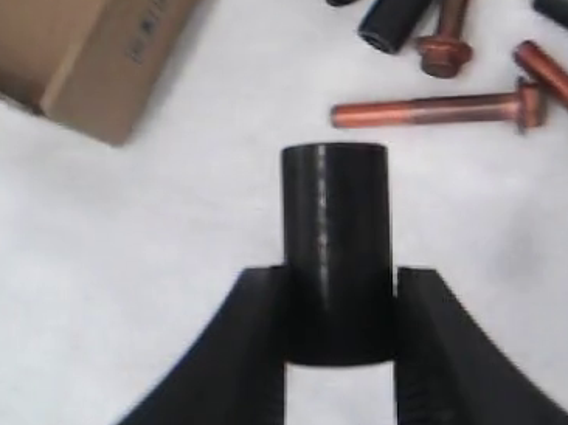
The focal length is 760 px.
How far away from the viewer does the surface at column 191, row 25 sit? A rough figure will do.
297 millimeters

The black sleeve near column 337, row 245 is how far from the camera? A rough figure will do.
116 millimeters

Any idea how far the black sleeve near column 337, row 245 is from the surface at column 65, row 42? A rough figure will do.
231 millimeters

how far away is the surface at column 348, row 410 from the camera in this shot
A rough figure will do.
264 millimeters

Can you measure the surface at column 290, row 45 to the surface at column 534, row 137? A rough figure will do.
95 millimeters

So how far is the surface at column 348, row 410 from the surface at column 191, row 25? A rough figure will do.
153 millimeters

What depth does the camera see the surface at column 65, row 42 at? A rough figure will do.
312 millimeters

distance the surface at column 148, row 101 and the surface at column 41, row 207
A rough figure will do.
59 millimeters

